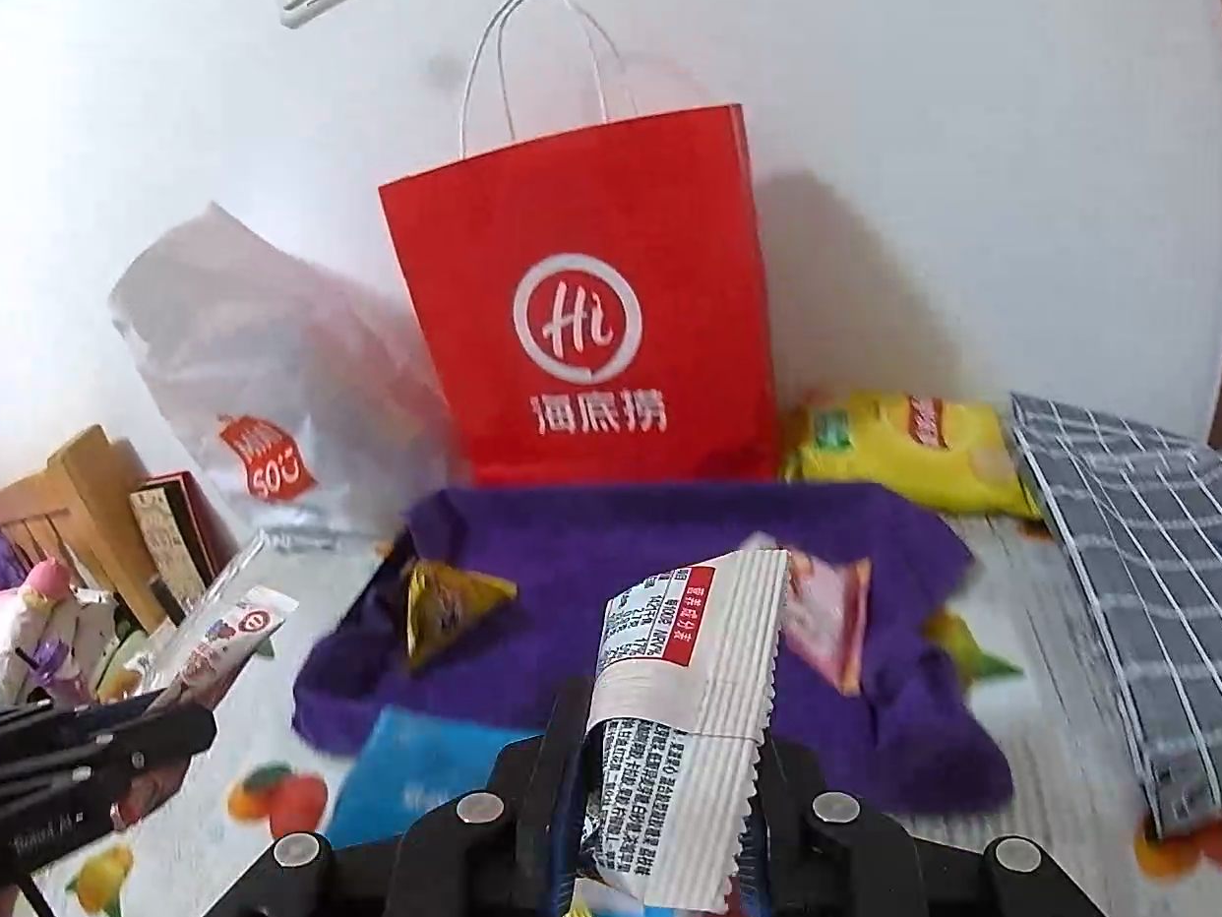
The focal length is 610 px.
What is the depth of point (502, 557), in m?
0.424
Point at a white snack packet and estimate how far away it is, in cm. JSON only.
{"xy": [681, 697], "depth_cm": 9.4}
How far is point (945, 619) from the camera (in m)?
0.316
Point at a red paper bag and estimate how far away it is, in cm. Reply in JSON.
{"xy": [582, 275], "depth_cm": 33.3}
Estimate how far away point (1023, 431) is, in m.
0.353
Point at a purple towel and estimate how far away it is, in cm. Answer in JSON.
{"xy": [904, 746], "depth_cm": 22.7}
